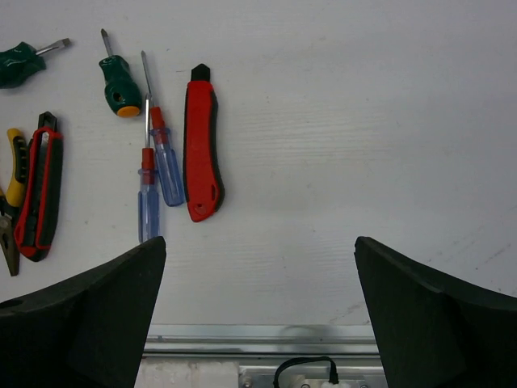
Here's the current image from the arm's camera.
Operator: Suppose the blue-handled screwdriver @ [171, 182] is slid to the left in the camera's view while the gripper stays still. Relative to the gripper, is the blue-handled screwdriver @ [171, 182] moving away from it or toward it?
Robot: Away from it
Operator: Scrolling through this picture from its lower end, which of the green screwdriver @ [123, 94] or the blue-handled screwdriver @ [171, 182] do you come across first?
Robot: The blue-handled screwdriver
